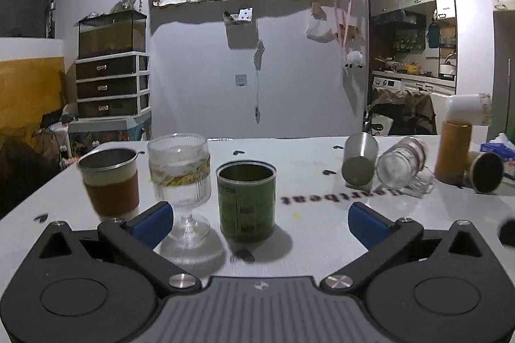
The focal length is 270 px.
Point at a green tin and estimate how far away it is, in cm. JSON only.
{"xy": [246, 183], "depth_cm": 28.3}
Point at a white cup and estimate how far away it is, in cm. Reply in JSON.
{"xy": [471, 109], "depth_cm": 36.7}
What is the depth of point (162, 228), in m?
0.123
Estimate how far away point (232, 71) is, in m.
1.216
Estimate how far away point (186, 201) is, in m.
0.278
